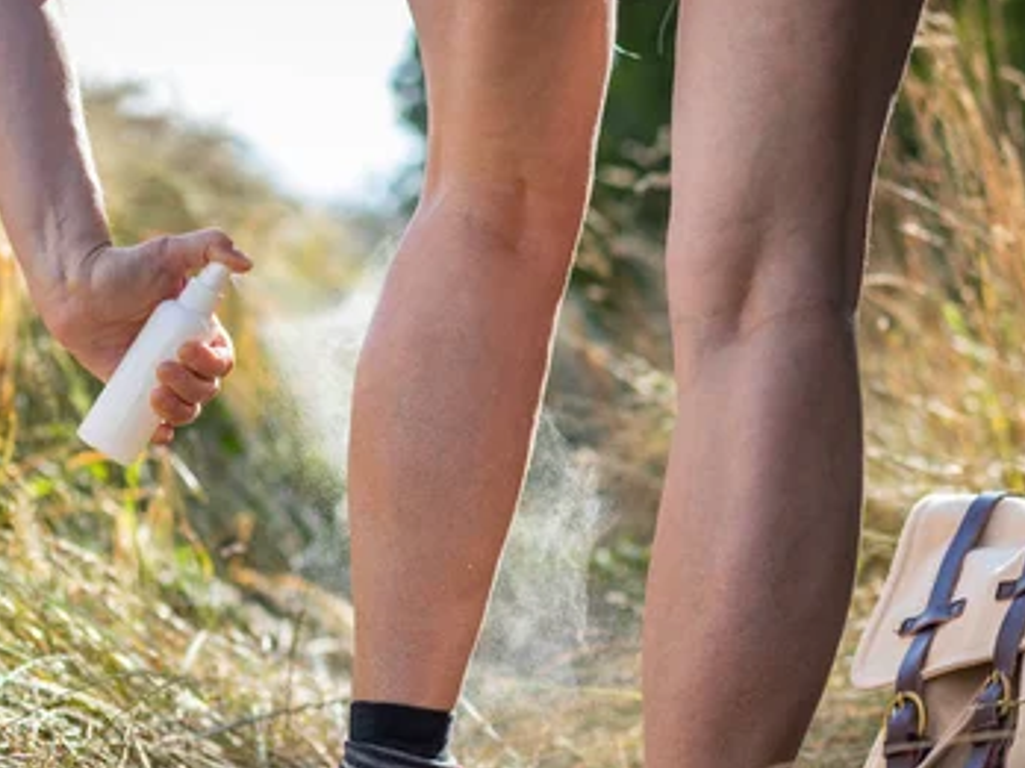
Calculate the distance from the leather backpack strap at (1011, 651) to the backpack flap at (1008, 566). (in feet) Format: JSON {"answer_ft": 0.3}
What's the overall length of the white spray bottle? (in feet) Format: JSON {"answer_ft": 0.5}
